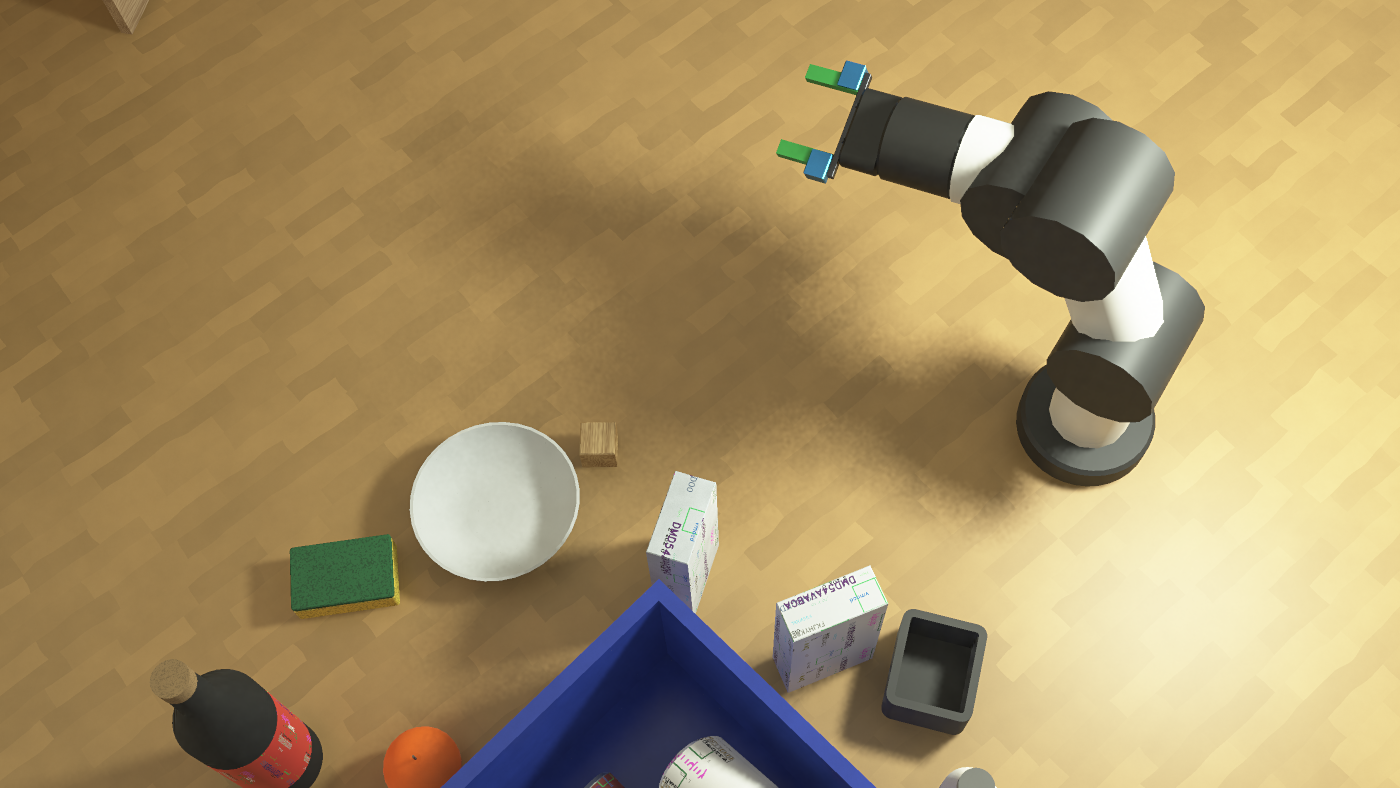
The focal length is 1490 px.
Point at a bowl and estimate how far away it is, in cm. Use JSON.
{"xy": [494, 501], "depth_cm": 148.8}
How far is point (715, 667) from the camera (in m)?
1.283
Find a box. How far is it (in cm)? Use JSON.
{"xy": [685, 538], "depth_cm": 129.5}
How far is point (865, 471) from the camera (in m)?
1.496
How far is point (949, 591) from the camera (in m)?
1.440
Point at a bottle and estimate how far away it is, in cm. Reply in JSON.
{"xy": [238, 727], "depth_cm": 119.4}
